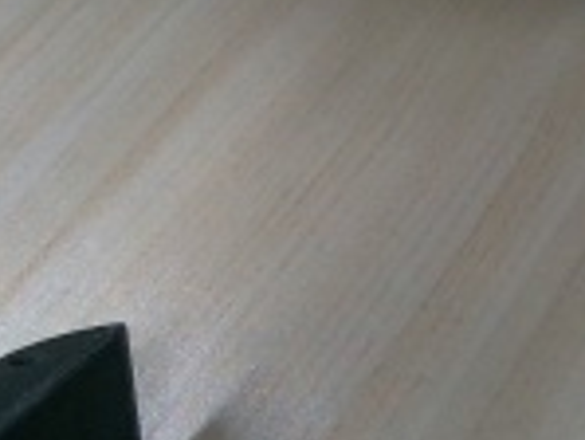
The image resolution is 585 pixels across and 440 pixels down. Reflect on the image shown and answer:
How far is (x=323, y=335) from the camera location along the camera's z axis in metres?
0.110

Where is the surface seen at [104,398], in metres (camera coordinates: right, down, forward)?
(-0.016, 0.016, 0.081)

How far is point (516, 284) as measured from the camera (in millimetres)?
108

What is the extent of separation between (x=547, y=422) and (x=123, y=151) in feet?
0.234

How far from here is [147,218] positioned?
0.124 meters

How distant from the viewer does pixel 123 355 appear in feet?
0.278

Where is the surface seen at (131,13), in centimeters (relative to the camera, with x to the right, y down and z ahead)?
(-2.4, -3.2, 14.5)

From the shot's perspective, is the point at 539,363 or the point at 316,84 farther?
the point at 316,84

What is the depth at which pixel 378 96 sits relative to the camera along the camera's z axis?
0.128 m

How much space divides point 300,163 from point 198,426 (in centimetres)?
4.0

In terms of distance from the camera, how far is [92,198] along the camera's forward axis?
0.127 metres

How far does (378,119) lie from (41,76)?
0.052 meters

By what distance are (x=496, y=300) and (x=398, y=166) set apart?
0.082 feet

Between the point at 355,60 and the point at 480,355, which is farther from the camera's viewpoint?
the point at 355,60

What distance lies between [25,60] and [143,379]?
5.8cm

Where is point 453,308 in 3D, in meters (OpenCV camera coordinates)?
(0.021, 0.011, 0.108)

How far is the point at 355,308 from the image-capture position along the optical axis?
4.36 inches

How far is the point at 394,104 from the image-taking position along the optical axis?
12.7cm

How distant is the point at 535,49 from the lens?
0.128 meters

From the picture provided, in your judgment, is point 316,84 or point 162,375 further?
point 316,84
